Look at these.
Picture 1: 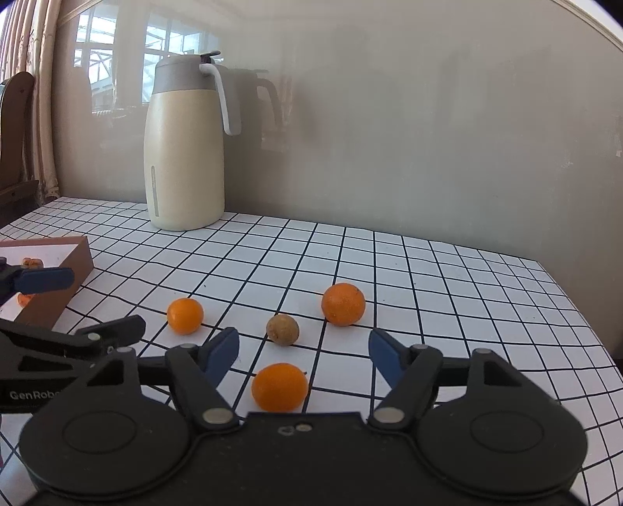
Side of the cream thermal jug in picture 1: left.
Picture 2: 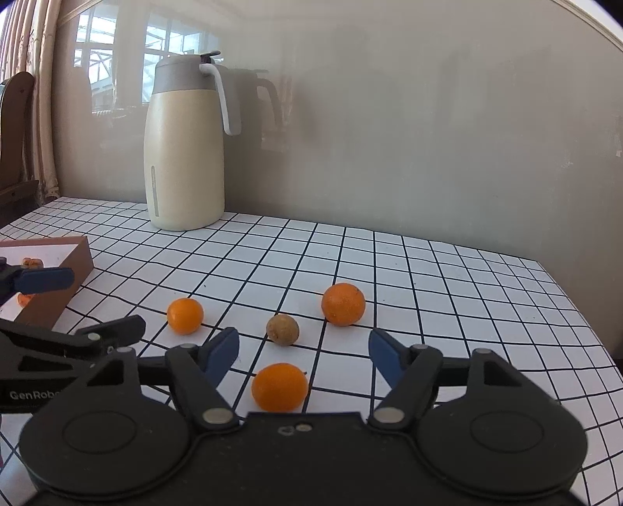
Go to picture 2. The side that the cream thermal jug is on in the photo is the left.
